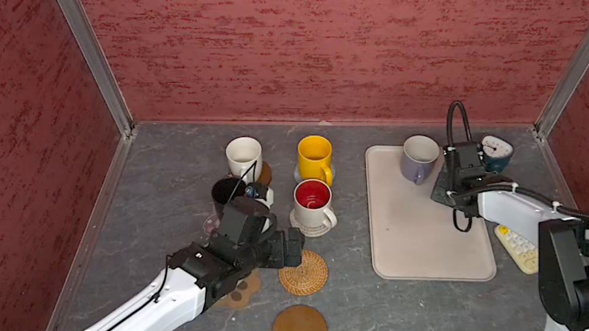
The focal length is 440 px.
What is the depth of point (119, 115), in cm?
123.6
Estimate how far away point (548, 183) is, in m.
1.133
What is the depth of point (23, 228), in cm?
84.7
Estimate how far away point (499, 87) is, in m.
1.173
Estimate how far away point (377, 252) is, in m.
0.981
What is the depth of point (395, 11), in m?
0.986
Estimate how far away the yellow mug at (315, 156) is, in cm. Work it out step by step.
Physical span ≈ 11.8 cm
Opposite edges: (315, 133), (315, 180)
Apparent span = 180 - 133 = 47 px
Depth = focal length × physical span / apparent span = 440 × 11.8 / 47 = 110.5 cm
